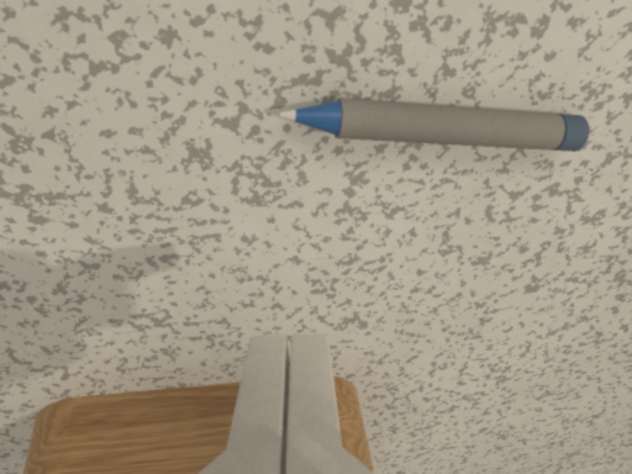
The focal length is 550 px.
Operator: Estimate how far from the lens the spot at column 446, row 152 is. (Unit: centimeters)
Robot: ~16.2 centimeters.
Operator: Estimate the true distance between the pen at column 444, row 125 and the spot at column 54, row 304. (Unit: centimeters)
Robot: ~13.7 centimeters.
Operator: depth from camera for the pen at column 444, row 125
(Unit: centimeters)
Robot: ~14.4 centimeters.
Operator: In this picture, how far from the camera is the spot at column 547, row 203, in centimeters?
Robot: ~18.3 centimeters.
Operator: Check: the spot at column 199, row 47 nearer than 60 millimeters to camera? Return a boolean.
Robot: False
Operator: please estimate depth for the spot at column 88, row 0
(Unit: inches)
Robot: ~4.7 inches.
